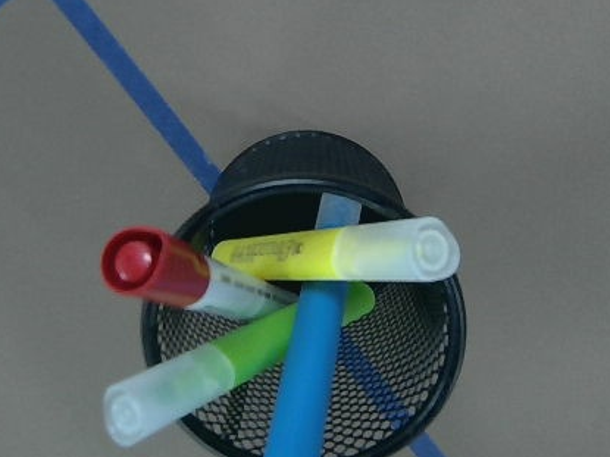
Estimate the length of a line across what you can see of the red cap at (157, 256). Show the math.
True size ≈ 1.5 cm
Edge pixels: (148, 298), (163, 232)
Apparent size = √((163 - 148)² + (298 - 232)²) = 68 px
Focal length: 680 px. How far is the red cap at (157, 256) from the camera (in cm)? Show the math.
Distance from the camera = focal length × true size / apparent size = 680 × 1.5 / 68 = 15.0 cm
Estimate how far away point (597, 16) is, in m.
0.260
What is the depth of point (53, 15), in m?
0.268
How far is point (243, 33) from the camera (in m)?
0.267
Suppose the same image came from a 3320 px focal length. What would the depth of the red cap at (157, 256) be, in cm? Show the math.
Distance from the camera = focal length × true size / apparent size = 3320 × 1.5 / 68 = 73.2 cm
